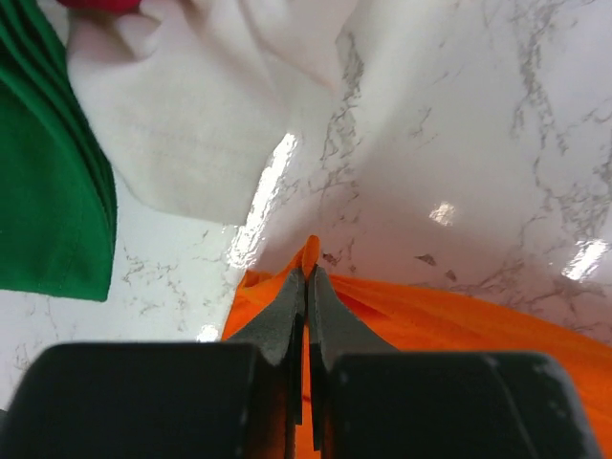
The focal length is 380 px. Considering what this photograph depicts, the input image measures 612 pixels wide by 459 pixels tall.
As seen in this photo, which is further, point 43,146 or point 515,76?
point 515,76

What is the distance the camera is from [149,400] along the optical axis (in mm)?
31

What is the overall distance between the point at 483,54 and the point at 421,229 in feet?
0.341

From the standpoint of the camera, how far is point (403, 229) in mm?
239

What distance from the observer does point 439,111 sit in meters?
0.212

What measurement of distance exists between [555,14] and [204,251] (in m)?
0.247

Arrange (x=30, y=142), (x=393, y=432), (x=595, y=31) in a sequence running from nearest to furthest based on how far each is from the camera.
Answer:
(x=393, y=432) < (x=30, y=142) < (x=595, y=31)

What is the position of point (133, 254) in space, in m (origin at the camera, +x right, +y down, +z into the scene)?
(-0.129, 0.017, 0.271)

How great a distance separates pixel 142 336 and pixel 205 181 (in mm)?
229

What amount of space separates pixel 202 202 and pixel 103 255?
0.039 metres

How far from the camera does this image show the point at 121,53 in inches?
4.00

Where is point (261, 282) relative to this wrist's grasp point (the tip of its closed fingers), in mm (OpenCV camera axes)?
(-31, 15, 98)

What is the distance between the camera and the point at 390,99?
0.214 m

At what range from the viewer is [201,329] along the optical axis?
28.6cm

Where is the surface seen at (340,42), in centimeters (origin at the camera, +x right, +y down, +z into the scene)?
(1.6, -10.4, 20.6)

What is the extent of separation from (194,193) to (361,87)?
0.446ft

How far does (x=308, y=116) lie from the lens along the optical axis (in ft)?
0.730

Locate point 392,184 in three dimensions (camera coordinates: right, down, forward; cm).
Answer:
(5.0, -2.9, 23.0)

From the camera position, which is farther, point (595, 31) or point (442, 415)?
point (595, 31)

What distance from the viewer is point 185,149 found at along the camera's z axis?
4.36 inches

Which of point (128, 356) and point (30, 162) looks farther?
point (30, 162)

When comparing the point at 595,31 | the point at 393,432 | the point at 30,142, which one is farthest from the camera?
the point at 595,31

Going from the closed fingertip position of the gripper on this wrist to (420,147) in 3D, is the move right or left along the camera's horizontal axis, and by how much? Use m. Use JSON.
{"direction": "right", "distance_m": 0.066}

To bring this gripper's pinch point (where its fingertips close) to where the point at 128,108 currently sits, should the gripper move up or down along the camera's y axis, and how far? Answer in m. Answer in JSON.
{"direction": "up", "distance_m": 0.052}

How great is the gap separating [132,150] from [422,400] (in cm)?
10.4

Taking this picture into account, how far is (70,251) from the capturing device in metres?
0.123

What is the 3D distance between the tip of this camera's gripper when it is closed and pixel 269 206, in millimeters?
105
